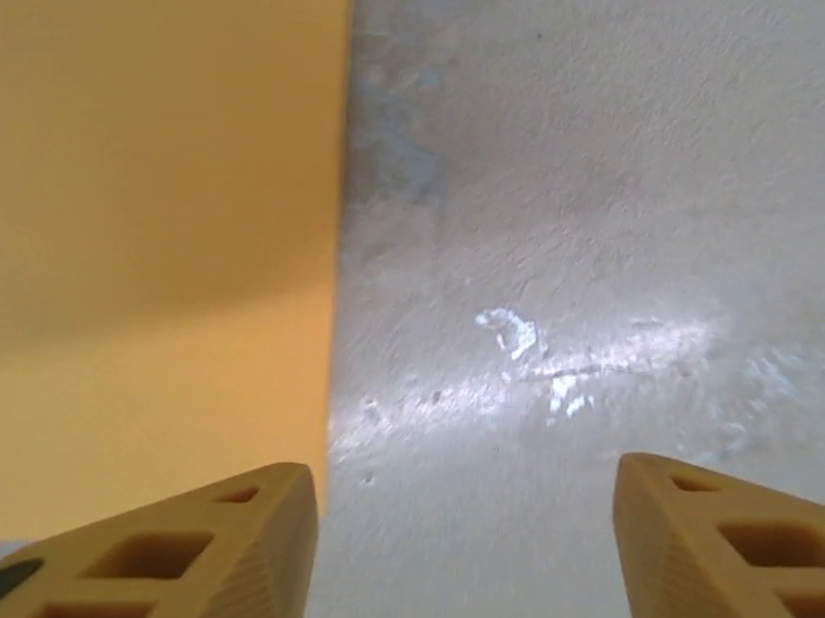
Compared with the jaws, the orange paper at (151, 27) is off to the left.
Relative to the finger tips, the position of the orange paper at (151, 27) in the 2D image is higher.
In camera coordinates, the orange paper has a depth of 11.4cm.
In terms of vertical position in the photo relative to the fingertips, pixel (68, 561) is further down.
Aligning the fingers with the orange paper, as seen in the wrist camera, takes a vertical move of 6.0cm up.
